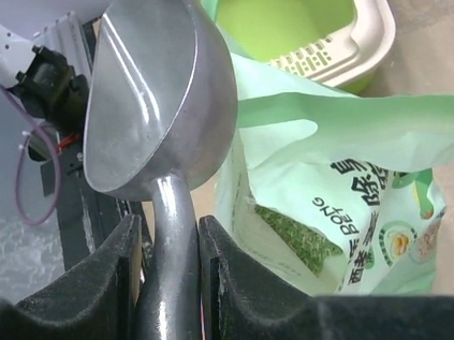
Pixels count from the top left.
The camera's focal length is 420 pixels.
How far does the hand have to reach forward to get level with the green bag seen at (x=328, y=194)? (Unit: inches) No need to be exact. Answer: 3
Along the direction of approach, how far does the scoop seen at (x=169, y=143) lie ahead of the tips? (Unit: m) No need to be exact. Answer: 0.02
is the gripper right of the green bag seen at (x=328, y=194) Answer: No
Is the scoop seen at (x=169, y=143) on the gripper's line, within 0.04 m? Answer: Yes
